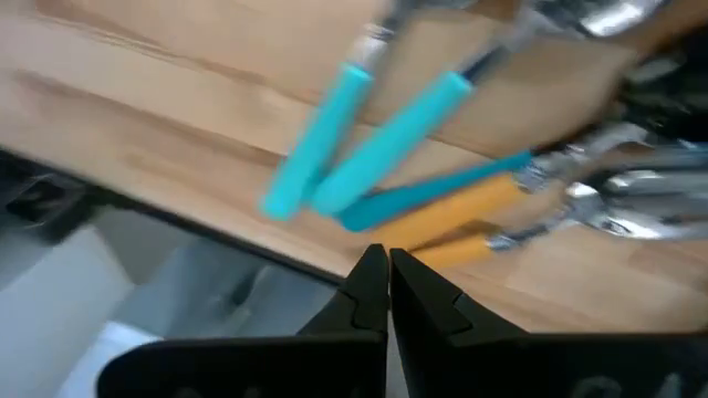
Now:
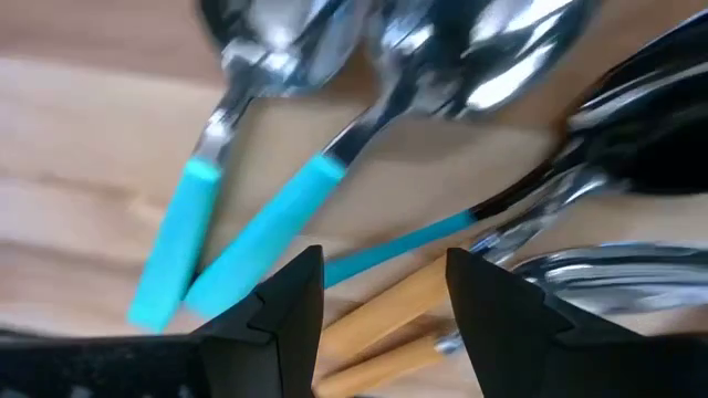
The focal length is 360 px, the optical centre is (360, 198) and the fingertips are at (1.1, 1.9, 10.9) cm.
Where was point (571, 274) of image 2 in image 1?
[633, 182]
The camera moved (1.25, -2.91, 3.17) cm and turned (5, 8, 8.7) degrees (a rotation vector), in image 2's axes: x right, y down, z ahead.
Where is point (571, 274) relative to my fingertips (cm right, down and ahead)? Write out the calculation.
In image 1: (633, 182)
Lens distortion: small
With the camera's turn undone = (633, 182) rotated by (-5, -8, -8.7) degrees = (558, 180)
Disparity in y = 180 - 274 = -94 px
Pixels from centre = 180 - 198 = -18 px
Depth = (focal length * move down - pixels from centre * move ahead) / disparity = (360 * (-2.91) - (-18) * 3.17) / (-94) = (-1047.6 - (-57.06)) / (-94) = -990.54 / (-94) = 10.5 cm
Right of the camera = (x - centre x) * depth / focal length = (571 - 360) * 10.5 / 360 = 6.2 cm
Down from the camera = (y - centre y) * depth / focal length = (274 - 198) * 10.5 / 360 = 2.2 cm
From the fingertips = (right, down, depth) - fingertips = (6.2, 2.2, 10.5) - (1.1, 1.9, 10.9) = (5.1, 0.3, -0.4) cm
Between the fingers? no
